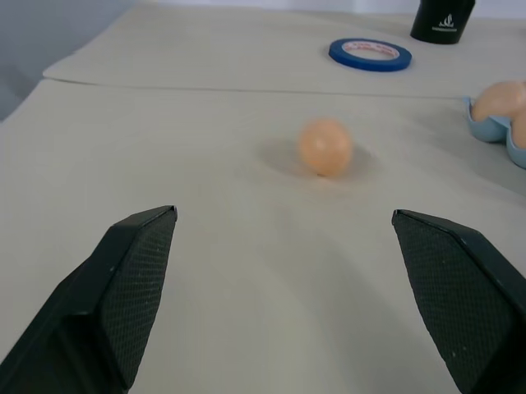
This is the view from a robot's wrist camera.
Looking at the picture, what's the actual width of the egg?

Approx. 37 mm.

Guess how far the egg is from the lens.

Approx. 216 mm.

